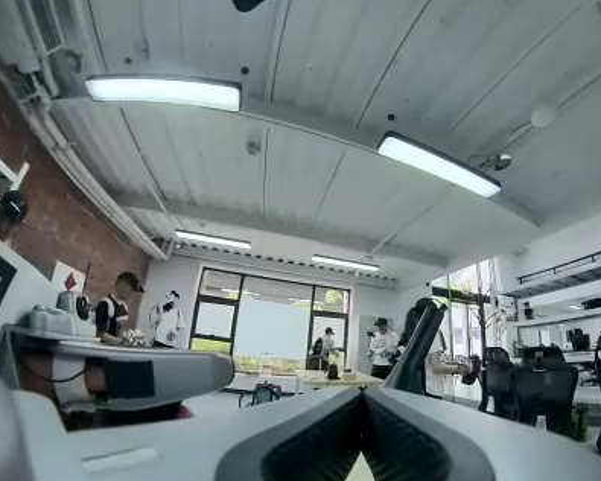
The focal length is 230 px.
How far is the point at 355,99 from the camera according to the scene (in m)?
1.416

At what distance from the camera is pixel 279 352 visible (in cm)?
408.0

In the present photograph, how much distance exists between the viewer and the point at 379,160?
1847mm

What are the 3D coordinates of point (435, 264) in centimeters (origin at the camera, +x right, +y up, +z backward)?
(210.7, -33.3, -317.8)

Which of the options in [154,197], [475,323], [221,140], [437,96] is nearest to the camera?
[437,96]

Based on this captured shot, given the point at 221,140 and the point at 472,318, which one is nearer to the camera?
the point at 221,140

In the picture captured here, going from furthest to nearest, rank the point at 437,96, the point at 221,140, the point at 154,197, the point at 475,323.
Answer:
the point at 475,323 → the point at 154,197 → the point at 221,140 → the point at 437,96

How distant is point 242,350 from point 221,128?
3662 mm

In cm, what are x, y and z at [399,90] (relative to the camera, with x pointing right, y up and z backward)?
(56.3, 97.4, -126.5)

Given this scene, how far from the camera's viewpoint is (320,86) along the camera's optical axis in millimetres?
1392

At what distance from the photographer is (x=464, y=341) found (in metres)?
4.098

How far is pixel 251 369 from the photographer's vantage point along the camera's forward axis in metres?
3.937

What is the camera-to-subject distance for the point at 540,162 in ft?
4.048

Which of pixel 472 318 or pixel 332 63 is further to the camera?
pixel 472 318

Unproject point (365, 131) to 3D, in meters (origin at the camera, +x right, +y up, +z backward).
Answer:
(0.445, 0.815, -1.603)

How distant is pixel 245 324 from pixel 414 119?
4.140 meters

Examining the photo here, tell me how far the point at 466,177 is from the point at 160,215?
3697 millimetres

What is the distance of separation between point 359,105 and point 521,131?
118.5 centimetres

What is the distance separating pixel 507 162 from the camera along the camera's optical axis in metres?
1.094

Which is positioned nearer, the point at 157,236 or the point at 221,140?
the point at 221,140

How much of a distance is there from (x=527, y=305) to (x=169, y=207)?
4.357 m

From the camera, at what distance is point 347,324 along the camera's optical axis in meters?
4.261

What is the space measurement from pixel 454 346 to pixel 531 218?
3.735m
